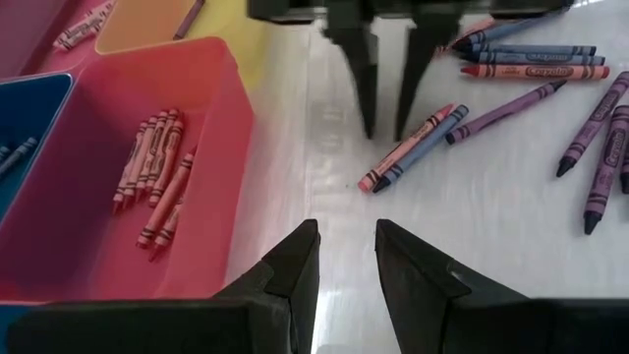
To stack the purple crayon at (521, 103) on top of the pink crayon at (368, 182), which way across the picture must the purple crayon at (521, 103) be moved, right or left?
left
In the camera image, the purple crayon at (521, 103) is present on which side of the pink crayon at (368, 182): right or left?
right
Scanning the photo from top to bottom, do you reach the pink crayon at (368, 182) before the purple crayon at (521, 103)?
no
